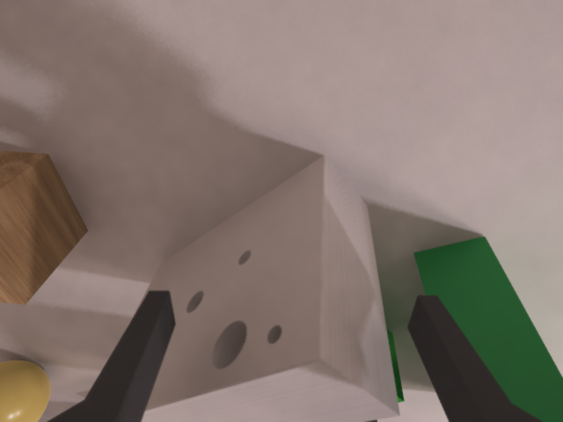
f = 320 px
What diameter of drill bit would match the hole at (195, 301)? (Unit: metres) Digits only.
0.01
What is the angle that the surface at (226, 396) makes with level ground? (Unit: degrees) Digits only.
0
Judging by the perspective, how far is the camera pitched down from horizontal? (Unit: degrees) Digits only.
50
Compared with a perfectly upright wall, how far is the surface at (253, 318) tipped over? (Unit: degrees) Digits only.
0
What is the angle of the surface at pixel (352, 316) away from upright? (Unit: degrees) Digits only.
0
